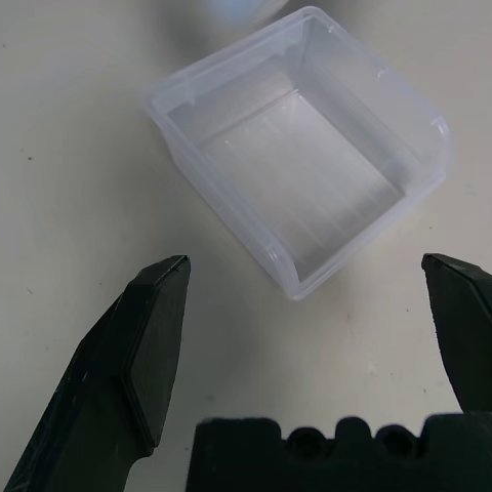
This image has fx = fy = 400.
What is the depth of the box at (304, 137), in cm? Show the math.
Real span: about 11.8 cm
Edge pixels: (228, 46), (382, 229)
Span in pixels = sqrt((382 - 228)^2 + (229 - 46)^2) = 239 px
Depth = focal length * real span / span in pixels = 400 * 11.8 / 239 = 19.7 cm
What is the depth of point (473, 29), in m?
0.266
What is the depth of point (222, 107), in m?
0.211
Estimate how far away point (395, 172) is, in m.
0.209
